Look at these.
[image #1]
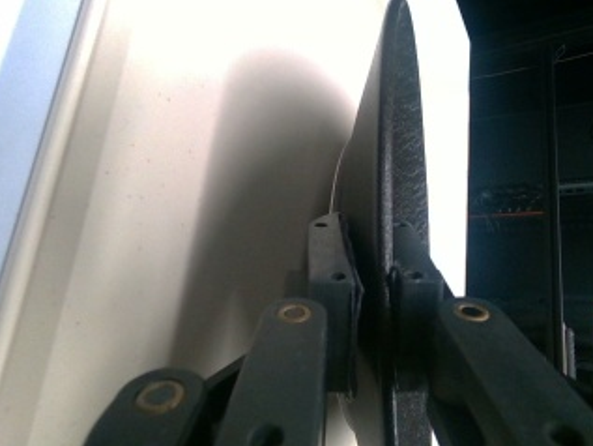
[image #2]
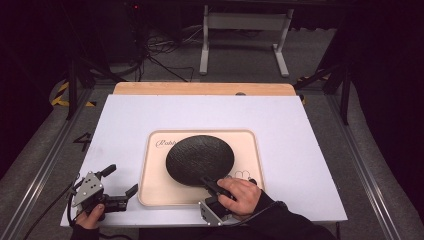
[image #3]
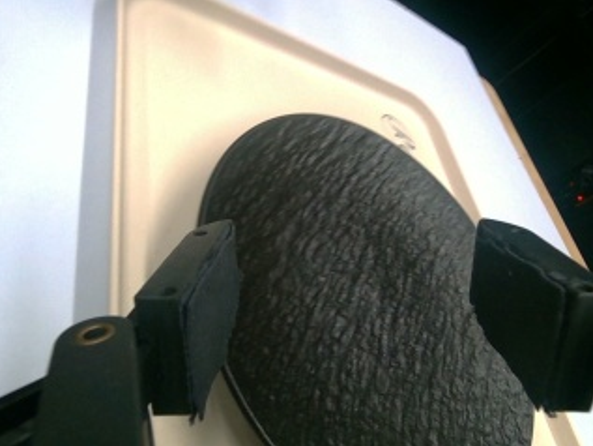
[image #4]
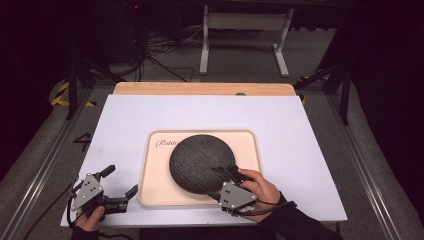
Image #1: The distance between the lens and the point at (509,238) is 1.710 m.
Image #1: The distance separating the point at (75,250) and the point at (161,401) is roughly 0.066 m.
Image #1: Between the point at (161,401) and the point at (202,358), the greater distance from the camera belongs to the point at (202,358).
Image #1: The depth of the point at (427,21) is 0.372 m.
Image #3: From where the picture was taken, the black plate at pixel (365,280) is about 0.209 m away.
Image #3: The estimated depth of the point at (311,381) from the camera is 0.161 m.
